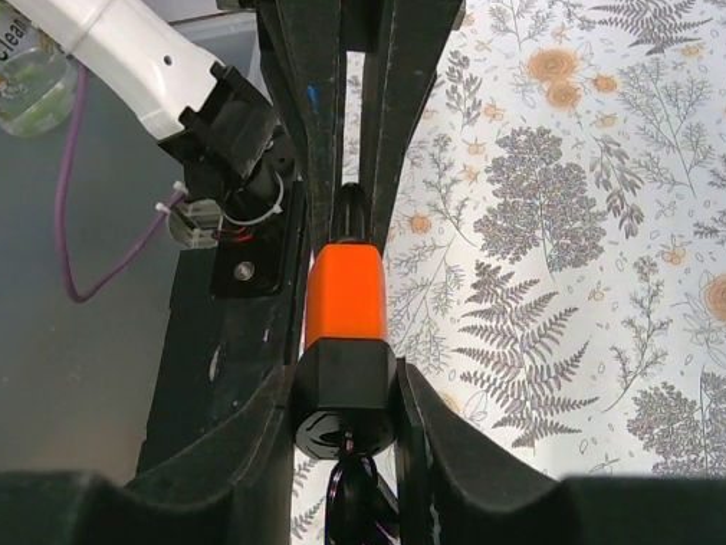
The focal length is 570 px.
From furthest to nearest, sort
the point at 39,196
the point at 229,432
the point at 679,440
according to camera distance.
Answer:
the point at 39,196
the point at 679,440
the point at 229,432

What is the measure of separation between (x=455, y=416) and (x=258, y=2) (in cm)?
12.6

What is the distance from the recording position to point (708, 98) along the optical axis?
0.50 meters

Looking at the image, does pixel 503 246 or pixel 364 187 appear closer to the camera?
pixel 364 187

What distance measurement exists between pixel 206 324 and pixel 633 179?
1.287ft

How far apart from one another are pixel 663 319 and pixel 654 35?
0.975 feet

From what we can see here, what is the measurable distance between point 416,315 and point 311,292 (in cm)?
34.1

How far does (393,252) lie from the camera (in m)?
0.50

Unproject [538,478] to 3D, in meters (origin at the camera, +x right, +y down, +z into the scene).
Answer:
(0.024, 0.028, 0.076)

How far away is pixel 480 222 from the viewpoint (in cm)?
49.5

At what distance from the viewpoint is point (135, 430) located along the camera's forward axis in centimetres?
47.6

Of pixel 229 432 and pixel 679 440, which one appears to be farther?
pixel 679 440

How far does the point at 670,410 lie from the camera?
38.8cm

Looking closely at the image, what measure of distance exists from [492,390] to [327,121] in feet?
1.07

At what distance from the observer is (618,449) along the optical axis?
0.38 meters

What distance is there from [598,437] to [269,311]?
11.24 inches

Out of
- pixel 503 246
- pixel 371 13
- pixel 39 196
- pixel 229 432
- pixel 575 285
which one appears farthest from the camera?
pixel 39 196

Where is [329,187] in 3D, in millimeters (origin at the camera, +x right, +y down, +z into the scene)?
(-9, -22, 149)

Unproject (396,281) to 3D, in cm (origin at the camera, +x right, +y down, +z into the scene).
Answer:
(2.8, 0.8, 48.7)

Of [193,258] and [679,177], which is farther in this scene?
[193,258]

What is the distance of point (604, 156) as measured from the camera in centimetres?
49.8

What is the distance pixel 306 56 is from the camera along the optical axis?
0.14 meters

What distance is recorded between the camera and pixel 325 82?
0.14 metres
